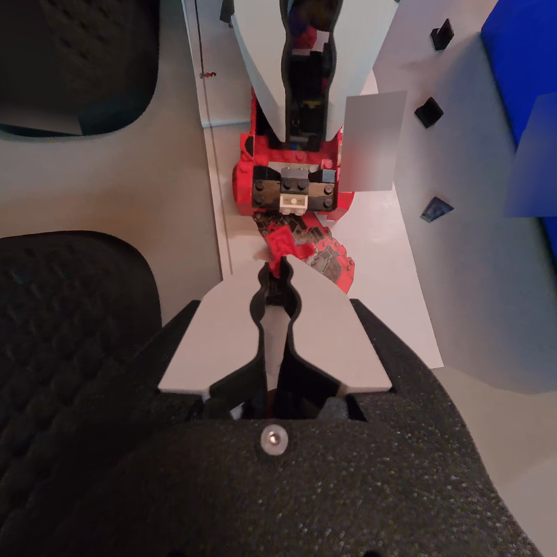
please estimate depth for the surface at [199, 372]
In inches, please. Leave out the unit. 3
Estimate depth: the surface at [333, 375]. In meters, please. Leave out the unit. 0.07
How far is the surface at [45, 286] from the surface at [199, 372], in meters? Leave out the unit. 0.13
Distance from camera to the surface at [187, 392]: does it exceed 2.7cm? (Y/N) Y
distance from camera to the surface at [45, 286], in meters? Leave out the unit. 0.13
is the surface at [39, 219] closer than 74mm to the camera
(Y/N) N
